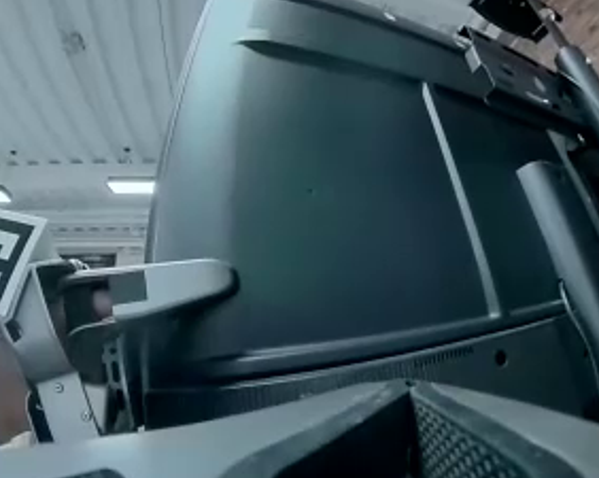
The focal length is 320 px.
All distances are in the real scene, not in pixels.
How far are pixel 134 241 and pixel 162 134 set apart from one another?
2062 mm

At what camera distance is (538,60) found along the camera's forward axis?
1039mm

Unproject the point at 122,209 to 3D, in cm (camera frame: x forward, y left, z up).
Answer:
(371.0, 203.8, 32.2)

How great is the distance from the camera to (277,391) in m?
0.214

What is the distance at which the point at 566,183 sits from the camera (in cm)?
32.4

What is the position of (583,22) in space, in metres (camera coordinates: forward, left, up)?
(0.775, -1.038, 0.887)

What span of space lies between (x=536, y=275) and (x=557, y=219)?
84 mm

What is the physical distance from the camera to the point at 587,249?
0.938 ft

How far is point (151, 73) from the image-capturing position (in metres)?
2.060

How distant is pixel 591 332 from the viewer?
255 millimetres

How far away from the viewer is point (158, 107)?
7.763 ft

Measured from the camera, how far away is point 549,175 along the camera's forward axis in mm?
327

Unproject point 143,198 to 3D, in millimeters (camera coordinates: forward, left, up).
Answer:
(3667, 1760, 433)

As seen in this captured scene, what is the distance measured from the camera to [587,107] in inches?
12.51
